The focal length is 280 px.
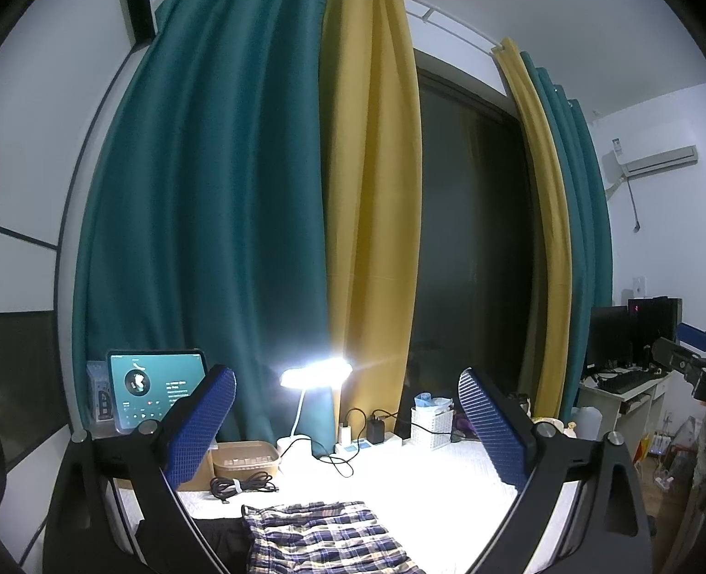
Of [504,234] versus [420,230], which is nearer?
[420,230]

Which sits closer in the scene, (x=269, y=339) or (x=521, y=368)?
(x=269, y=339)

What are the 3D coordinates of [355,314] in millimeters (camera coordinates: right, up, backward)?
(8, -69, -709)

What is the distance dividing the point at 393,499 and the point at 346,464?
0.609 ft

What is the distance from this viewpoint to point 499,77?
3.491ft

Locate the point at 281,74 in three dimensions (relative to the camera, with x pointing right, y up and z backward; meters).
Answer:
(-0.176, 0.532, -0.538)

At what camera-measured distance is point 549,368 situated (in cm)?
85.7

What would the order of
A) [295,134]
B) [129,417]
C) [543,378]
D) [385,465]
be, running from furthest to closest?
[543,378], [385,465], [295,134], [129,417]

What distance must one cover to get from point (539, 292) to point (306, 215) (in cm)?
92.2

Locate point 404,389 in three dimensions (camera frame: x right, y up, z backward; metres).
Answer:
(0.152, -0.303, -0.785)

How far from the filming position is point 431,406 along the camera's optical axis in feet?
2.288

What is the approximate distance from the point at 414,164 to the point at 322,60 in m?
0.389

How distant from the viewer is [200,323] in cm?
57.6

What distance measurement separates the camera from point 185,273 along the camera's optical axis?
1.873 feet

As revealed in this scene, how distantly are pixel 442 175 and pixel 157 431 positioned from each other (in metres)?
0.978

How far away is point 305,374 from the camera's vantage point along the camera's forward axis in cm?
51.7

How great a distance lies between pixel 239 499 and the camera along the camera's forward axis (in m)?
0.429

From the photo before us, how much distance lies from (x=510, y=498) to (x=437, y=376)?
473 millimetres

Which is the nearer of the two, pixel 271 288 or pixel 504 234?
pixel 271 288

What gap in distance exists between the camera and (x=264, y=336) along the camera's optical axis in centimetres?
61.6

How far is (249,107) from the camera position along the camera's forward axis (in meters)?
0.549

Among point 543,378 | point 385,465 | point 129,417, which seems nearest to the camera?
point 129,417

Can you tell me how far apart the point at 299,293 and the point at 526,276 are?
3.131 feet
